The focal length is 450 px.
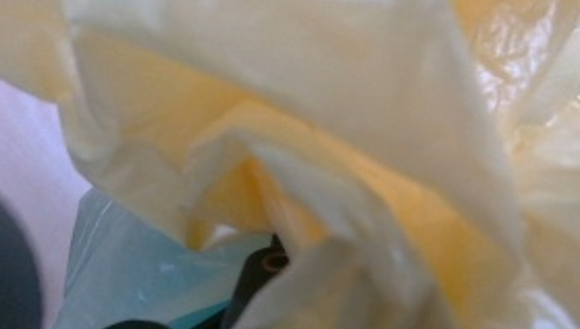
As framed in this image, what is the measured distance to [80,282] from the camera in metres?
0.21

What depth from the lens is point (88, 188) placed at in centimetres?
24.1

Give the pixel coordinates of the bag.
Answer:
(371,123)

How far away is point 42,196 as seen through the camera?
0.24m

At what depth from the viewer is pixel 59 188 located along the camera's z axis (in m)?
0.24

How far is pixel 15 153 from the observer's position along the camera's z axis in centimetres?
25.1

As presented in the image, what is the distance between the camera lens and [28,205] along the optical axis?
0.24 meters

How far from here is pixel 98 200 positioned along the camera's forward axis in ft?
0.76

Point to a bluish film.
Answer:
(125, 275)
